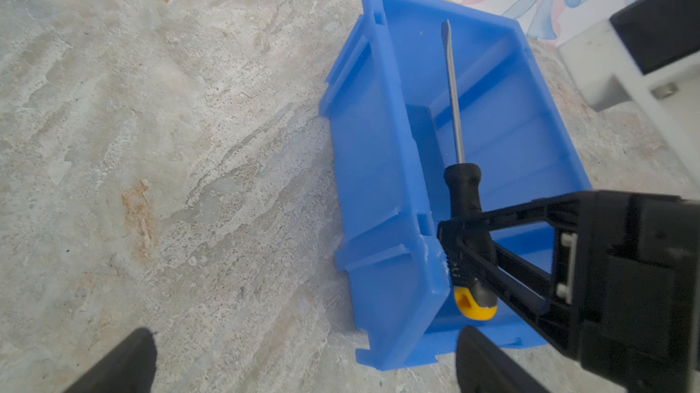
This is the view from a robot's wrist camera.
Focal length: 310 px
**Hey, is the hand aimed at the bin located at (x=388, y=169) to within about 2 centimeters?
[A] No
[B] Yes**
A

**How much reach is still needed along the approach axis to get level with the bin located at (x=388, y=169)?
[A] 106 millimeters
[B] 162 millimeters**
A

